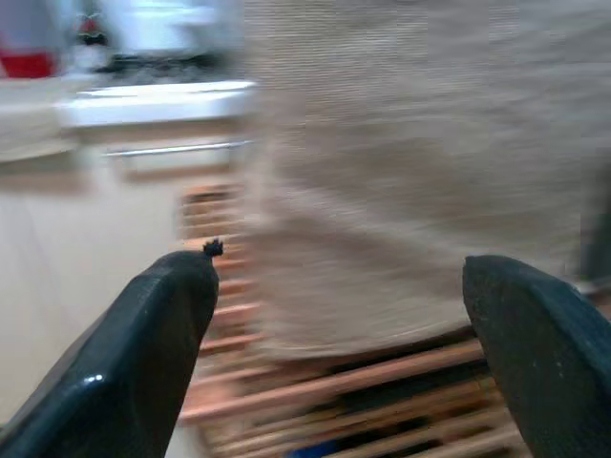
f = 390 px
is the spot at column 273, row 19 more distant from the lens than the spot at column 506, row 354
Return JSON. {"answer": true}
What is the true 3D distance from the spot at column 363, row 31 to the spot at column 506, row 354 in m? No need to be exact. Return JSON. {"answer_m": 0.22}
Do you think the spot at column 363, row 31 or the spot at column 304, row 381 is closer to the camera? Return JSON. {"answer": "spot at column 363, row 31"}
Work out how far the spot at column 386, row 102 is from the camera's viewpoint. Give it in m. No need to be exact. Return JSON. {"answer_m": 0.26}
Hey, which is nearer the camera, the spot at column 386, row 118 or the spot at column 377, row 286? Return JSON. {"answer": "spot at column 386, row 118"}
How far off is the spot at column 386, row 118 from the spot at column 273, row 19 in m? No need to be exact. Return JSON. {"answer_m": 0.10}
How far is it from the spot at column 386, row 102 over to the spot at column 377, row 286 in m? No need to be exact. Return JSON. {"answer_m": 0.15}
